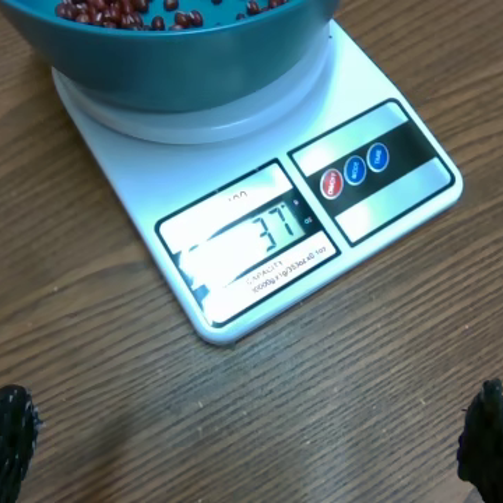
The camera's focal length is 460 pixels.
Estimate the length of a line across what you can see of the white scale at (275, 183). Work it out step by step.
Real size ~ 14.8 cm
Edge pixels: (130, 215), (376, 67)
Size in the image = sqrt((376 - 130)**2 + (215 - 67)**2) = 287 px
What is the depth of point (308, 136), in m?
0.223
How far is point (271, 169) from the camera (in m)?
0.216
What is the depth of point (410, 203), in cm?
21.9
